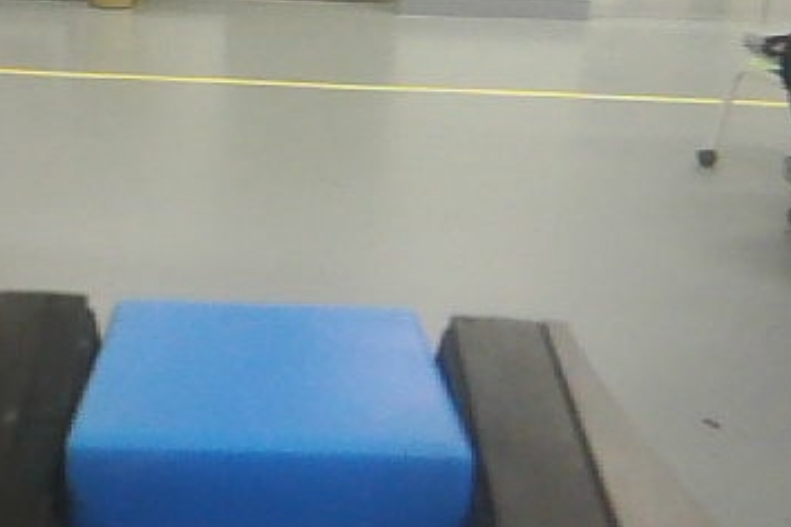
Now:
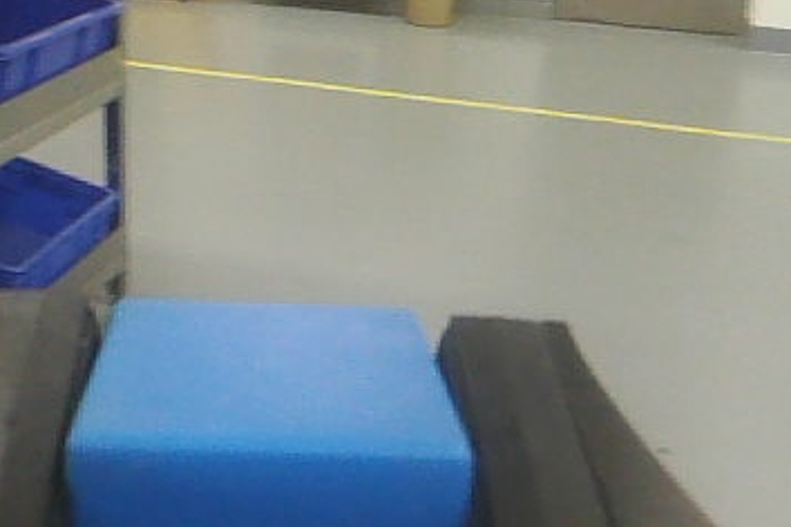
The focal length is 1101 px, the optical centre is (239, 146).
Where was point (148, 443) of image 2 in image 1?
moved
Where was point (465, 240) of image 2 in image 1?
[145, 201]
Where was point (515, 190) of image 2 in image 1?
[192, 153]
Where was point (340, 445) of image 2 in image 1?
moved
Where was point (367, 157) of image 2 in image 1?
[53, 134]
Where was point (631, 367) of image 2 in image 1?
[288, 295]
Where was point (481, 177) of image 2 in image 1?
[161, 144]
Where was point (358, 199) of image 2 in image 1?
[44, 174]
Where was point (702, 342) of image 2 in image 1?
[349, 267]
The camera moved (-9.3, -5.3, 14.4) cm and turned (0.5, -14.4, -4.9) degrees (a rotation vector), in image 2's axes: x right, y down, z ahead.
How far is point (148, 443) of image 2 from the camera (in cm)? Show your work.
Match in image 1: it moved, so can't triangulate
Depth by eye: about 8.9 cm
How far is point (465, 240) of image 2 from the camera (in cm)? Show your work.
Match in image 1: (145, 201)
Lens distortion: small
Without the rotation = (145, 201) rotated by (-0.5, 14.4, 4.9) degrees = (418, 215)
Parallax in x = 418 - 465 = -47 px
Pixels from centre = 418 - 239 = 179 px
Depth = (focal length * move right - pixels from centre * move ahead) / parallax = (1101 * (-9.3) - 179 * 14.4) / (-47) = (-10239.3 - 2577.6) / (-47) = -12816.9 / (-47) = 272.7 cm
